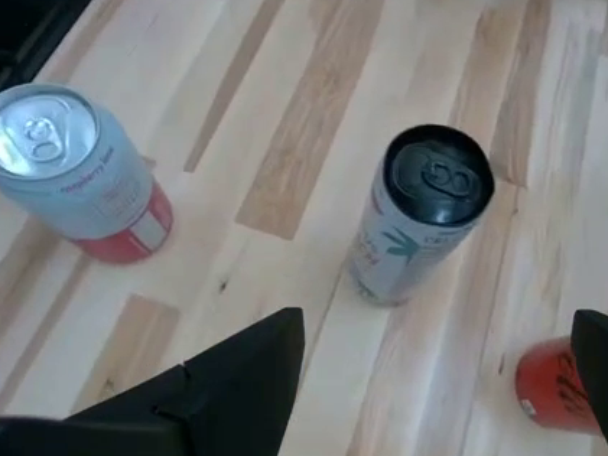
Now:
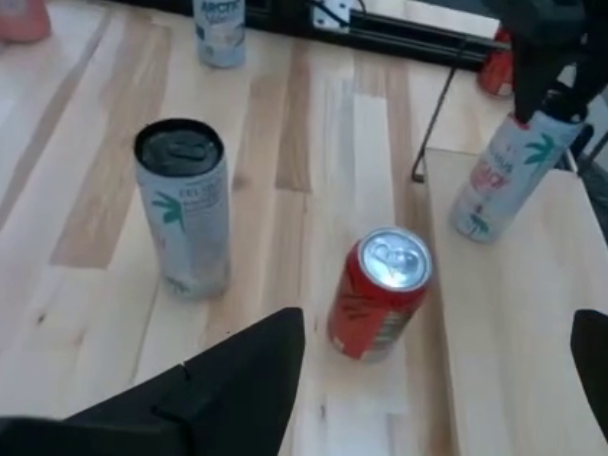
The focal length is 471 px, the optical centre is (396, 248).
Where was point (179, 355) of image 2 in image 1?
[352, 364]
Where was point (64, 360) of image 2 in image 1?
hidden
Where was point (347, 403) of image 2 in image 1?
out of view
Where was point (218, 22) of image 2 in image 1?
out of view
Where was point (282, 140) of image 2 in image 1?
[503, 106]
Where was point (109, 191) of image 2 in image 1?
[305, 139]
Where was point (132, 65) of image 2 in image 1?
out of view
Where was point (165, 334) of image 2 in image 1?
[341, 334]
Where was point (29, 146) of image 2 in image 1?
[232, 64]
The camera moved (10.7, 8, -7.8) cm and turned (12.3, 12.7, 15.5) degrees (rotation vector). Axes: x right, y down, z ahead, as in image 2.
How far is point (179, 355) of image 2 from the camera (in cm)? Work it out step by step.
Match in image 1: (352, 364)
Lens distortion: small
With the camera's turn undone = (352, 364) rotated by (-12.3, -12.7, -15.5) degrees = (288, 510)
Parallax in y = 510 - 355 = 155 px
Pixels from centre = 510 - 248 = 262 px
Depth = (focal length × move down - pixels from centre × move ahead) / parallax = (471 × 8 - 262 × (-7.8)) / 155 = (3768 - (-2043.6)) / 155 = 5811.6 / 155 = 37.5 cm
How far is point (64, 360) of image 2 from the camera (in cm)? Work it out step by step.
Match in image 1: hidden, so can't triangulate
Estimated depth ≈ 35.4 cm
